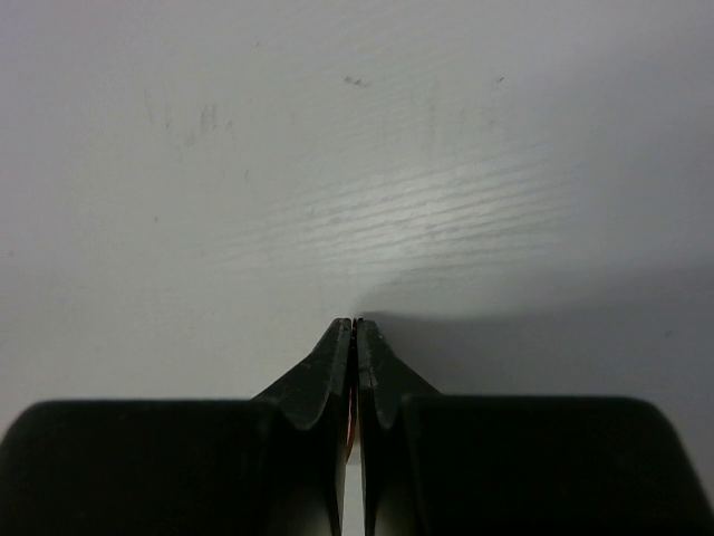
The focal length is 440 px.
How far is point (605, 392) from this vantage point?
12.1 centimetres

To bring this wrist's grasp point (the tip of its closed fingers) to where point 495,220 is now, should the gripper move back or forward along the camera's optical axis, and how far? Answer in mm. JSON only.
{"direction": "back", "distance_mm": 20}

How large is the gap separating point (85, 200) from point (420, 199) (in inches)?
6.76

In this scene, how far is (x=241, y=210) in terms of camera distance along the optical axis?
0.171 metres

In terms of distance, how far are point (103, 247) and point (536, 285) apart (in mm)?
195

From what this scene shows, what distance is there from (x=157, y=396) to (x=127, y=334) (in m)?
0.034

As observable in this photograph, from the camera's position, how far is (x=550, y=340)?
0.413 ft

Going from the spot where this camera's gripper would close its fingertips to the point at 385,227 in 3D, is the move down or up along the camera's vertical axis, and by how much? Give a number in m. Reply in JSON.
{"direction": "up", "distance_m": 0.034}

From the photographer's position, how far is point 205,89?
173 mm

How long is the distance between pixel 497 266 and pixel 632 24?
0.070 m

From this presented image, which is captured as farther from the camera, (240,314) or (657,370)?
(240,314)

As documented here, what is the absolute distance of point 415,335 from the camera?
144 mm

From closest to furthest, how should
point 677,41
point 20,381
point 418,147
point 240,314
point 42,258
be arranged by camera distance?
point 677,41 < point 418,147 < point 240,314 < point 42,258 < point 20,381

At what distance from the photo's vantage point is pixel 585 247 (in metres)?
0.119

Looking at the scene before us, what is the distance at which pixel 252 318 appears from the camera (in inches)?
6.88

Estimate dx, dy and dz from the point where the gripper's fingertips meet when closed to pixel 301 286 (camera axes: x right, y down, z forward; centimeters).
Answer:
(-1.9, -1.3, 1.3)

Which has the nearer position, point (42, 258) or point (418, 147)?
point (418, 147)

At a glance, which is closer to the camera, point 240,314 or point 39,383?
point 240,314

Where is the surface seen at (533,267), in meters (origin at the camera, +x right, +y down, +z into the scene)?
(0.052, 0.000, 0.125)

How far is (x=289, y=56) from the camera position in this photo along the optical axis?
154mm

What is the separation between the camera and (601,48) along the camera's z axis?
112 mm

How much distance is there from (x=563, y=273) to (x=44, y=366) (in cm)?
27.4

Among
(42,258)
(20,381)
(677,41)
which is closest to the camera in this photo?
(677,41)

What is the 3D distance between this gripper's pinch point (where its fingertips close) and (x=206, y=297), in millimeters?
72

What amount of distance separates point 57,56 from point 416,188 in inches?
7.73

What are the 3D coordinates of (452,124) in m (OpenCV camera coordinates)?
(0.030, -0.043, 0.132)

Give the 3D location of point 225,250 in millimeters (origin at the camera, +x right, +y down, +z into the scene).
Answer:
(-51, -6, 177)
